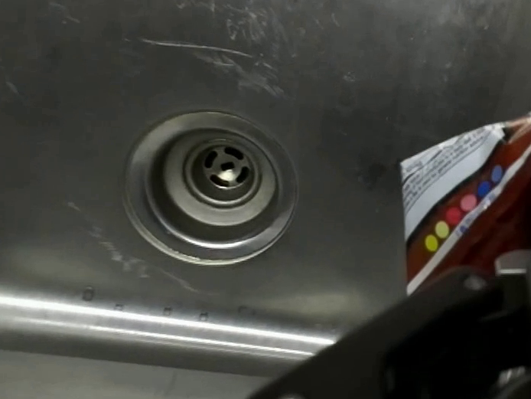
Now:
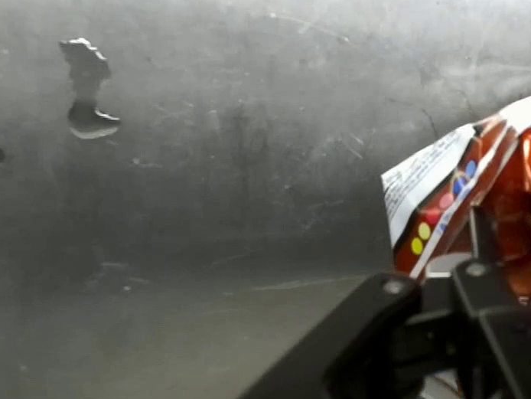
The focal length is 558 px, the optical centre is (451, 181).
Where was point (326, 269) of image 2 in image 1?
[192, 38]
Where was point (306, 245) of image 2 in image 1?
[180, 19]
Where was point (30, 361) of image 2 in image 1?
[3, 56]
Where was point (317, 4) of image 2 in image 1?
out of view
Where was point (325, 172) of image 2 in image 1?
out of view
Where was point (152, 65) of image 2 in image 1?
out of view
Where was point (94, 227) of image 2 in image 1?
out of view
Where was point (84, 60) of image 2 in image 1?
out of view
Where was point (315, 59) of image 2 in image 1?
out of view
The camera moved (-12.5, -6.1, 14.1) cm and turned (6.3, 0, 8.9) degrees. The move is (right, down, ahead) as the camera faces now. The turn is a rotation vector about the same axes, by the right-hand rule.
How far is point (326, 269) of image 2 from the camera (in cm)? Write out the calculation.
Same point in image 1: (192, 38)
Lens distortion: small
With the camera's turn undone = (192, 38) rotated by (-6.3, 0, -8.9) degrees = (183, 142)
Shift in x = 183 - 326 = -143 px
Pixels from centre = 183 - 451 = -268 px
Depth = (focal length × move right - pixels from centre × move ahead) / shift = (558 × (-12.5) - (-268) × 14.1) / (-143) = (-6975 - (-3778.8)) / (-143) = -3196.2 / (-143) = 22.4 cm
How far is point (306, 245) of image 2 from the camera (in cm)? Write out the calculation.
Same point in image 1: (180, 19)
Lens distortion: small
With the camera's turn undone = (180, 19) rotated by (-6.3, 0, -8.9) degrees = (169, 126)
Shift in x = 169 - 306 = -137 px
Pixels from centre = 169 - 451 = -282 px
Depth = (focal length × move right - pixels from centre × move ahead) / shift = (558 × (-12.5) - (-282) × 14.1) / (-137) = (-6975 - (-3976.2)) / (-137) = -2998.8 / (-137) = 21.9 cm
